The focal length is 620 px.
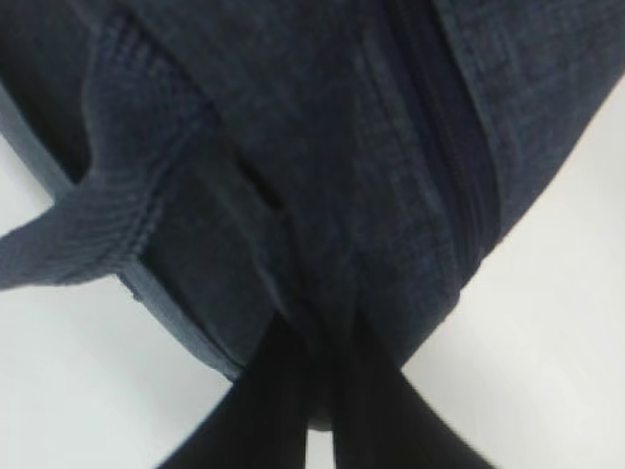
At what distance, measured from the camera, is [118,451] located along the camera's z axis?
22.3cm

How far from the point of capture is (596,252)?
0.250 meters

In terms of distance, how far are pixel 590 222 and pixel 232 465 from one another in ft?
0.722

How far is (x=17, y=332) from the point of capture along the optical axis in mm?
228

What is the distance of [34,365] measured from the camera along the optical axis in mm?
226

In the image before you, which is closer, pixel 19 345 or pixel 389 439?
pixel 389 439

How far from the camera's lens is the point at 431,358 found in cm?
24.1

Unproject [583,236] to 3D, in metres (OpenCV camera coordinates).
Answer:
(0.109, 0.001, 0.252)

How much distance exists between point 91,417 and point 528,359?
0.161 meters

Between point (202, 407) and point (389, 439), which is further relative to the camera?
point (202, 407)

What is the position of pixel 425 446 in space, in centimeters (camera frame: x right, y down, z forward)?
(1.3, 2.5, 7.7)

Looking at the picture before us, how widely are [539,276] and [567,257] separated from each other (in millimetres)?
14

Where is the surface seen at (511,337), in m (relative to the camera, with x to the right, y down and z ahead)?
(0.077, 0.040, 0.244)

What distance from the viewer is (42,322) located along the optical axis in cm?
23.0

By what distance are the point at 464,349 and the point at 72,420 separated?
0.145m

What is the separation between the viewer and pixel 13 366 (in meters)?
0.224

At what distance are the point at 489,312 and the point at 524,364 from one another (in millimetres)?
22

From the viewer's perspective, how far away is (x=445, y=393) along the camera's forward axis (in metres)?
0.239

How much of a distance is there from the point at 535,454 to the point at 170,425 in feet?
0.429

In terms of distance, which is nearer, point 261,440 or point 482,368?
point 261,440

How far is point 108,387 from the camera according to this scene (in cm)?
22.8
